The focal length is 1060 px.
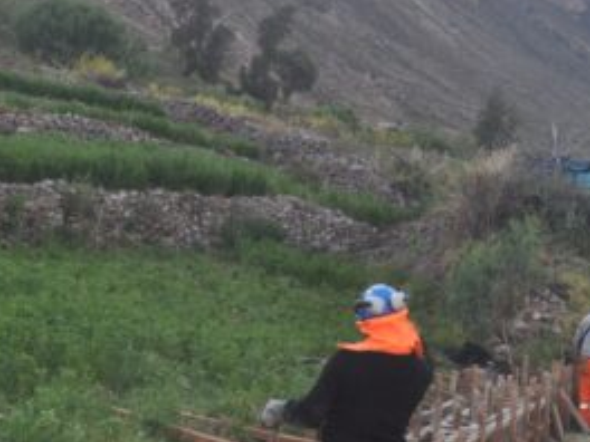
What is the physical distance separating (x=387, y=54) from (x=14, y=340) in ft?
182

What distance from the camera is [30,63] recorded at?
96.7 ft

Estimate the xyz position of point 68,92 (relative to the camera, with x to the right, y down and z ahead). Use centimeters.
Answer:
(-491, -286, 2468)

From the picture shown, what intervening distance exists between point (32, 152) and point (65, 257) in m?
2.83

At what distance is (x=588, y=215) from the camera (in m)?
18.8

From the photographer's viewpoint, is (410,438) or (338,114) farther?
(338,114)

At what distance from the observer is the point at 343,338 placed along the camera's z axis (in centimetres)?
1461

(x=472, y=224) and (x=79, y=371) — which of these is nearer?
(x=79, y=371)

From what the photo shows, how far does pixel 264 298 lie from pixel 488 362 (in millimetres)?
3970

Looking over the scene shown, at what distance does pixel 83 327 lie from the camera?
1098 centimetres

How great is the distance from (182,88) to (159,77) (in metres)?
2.20

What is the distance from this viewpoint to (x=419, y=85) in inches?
2359

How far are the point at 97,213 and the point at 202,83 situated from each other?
2078cm

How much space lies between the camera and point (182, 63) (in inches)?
1658

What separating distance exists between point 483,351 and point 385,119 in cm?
3789

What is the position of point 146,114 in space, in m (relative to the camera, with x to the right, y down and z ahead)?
(-3.20, -2.36, 24.41)

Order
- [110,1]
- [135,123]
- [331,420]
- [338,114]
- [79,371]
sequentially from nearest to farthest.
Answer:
[331,420] < [79,371] < [135,123] < [338,114] < [110,1]

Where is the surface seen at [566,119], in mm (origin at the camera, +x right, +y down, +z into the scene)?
(17202, -6481, 65724)

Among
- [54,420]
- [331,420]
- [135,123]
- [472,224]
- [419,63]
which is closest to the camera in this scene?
[331,420]

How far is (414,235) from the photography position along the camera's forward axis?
20.5 metres

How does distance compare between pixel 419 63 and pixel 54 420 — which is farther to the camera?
pixel 419 63

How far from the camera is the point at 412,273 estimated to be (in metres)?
18.7

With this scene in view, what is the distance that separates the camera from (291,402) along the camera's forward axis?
5.47m
